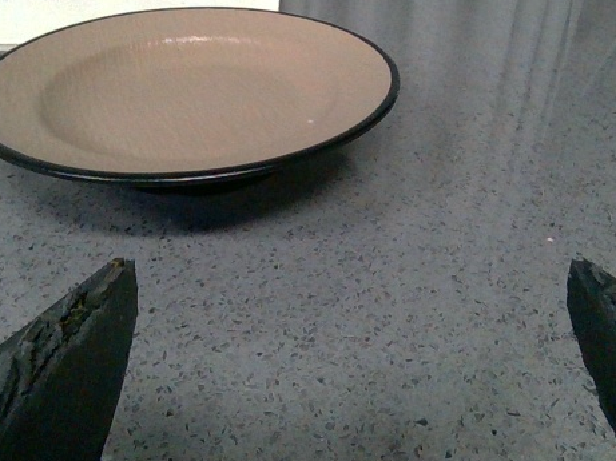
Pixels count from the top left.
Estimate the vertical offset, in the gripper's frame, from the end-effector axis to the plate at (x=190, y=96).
You'd move 6.3 centimeters down.

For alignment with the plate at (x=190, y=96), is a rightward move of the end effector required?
Nope.

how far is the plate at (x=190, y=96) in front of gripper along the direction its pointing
About 22.7 centimeters, forward only.

